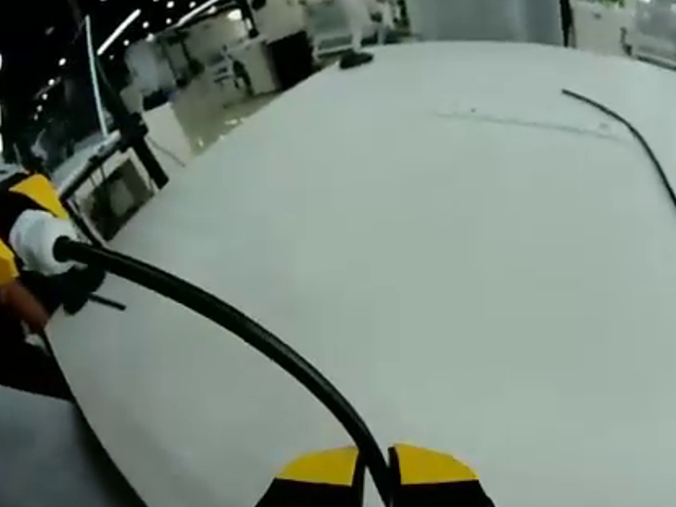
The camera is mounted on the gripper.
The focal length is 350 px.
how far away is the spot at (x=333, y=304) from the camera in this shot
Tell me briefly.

27 cm or so.

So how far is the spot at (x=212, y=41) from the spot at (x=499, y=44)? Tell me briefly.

Best guess: 527 cm.

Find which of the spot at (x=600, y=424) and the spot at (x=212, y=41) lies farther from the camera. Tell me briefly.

The spot at (x=212, y=41).

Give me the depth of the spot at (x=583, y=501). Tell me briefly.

Maybe 11 cm.

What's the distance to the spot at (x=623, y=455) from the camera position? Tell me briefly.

Its depth is about 12 cm.

